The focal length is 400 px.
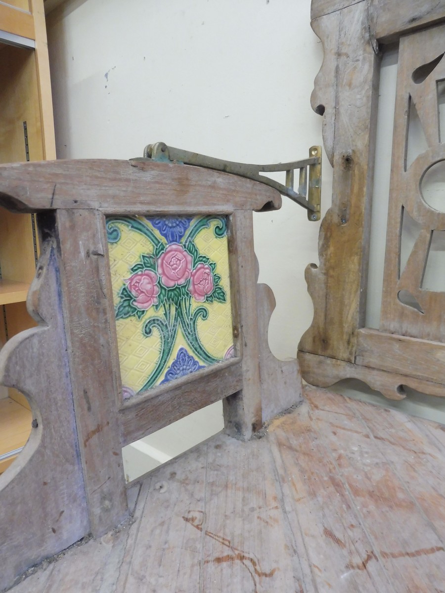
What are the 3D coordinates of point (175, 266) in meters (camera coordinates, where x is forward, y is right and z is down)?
(0.56, -0.07, -0.04)

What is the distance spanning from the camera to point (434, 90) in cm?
70

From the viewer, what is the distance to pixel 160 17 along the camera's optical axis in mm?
1171

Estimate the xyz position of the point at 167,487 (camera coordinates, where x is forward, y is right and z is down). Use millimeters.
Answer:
(567, -77, 270)

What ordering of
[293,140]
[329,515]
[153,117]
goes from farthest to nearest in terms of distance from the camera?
[153,117] > [293,140] > [329,515]

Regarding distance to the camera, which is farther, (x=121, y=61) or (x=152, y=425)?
(x=121, y=61)

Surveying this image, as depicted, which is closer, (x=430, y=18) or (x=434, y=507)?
(x=434, y=507)

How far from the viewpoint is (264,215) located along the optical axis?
1.03 m

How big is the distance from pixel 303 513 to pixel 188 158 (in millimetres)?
509

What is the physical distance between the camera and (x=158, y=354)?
0.55 meters

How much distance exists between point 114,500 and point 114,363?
17cm

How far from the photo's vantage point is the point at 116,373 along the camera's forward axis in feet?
1.60

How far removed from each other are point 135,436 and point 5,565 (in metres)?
0.18

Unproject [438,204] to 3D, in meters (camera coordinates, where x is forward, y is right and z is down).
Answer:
(0.76, 0.41, -0.17)

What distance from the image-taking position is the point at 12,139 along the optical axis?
4.38 ft

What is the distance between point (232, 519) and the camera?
1.67ft

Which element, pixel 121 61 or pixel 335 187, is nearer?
pixel 335 187

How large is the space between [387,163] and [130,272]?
0.60 meters

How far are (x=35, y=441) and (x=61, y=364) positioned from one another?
0.09 m

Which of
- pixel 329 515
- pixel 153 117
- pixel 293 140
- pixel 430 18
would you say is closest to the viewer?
pixel 329 515

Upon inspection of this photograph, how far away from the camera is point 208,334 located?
2.04ft

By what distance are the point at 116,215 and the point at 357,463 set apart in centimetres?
51

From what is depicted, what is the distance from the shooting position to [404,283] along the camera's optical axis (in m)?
0.77
